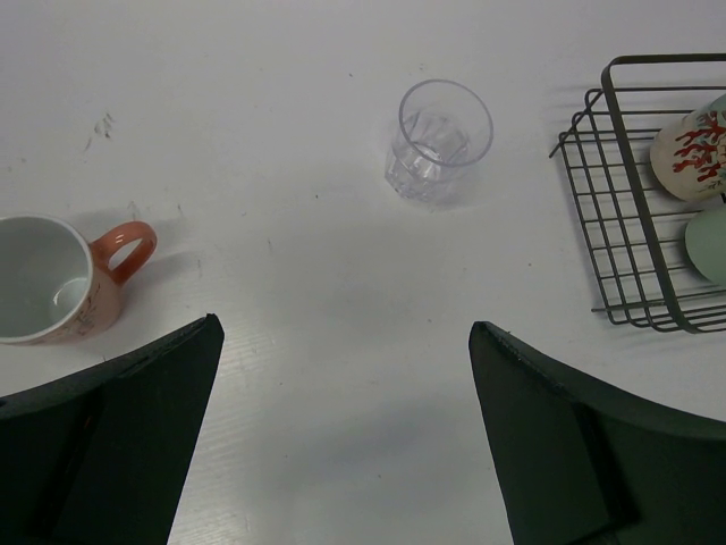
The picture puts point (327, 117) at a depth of 450 mm.
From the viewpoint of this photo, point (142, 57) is 428 mm away.
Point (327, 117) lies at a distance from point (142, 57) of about 188 mm.
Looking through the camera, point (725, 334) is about 472 mm away.
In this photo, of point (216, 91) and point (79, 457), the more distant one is point (216, 91).
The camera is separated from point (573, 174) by 489 mm.
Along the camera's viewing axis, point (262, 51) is 455 mm out.
